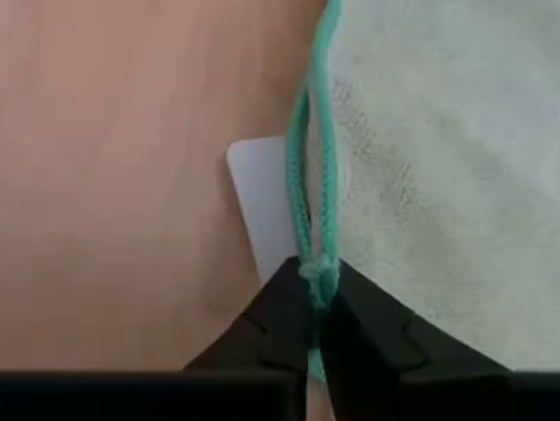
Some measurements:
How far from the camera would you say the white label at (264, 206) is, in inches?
4.7 in.
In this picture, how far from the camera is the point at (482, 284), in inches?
5.5 in.
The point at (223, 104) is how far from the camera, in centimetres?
12.2 cm.
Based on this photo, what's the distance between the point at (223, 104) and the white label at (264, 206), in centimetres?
2.9 cm.
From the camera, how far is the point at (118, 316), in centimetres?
10.1 cm.
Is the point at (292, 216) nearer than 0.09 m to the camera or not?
Nope.
